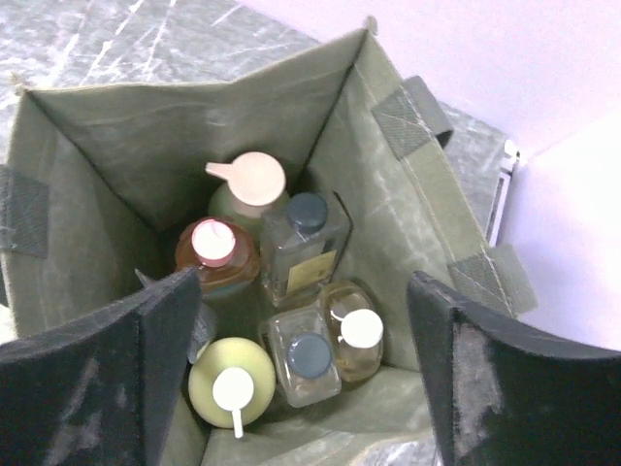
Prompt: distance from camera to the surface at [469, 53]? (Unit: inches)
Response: 20.5 in.

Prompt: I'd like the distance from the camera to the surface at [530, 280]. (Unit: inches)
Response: 19.8 in.

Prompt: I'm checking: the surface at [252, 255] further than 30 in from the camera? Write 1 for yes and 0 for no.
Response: 0

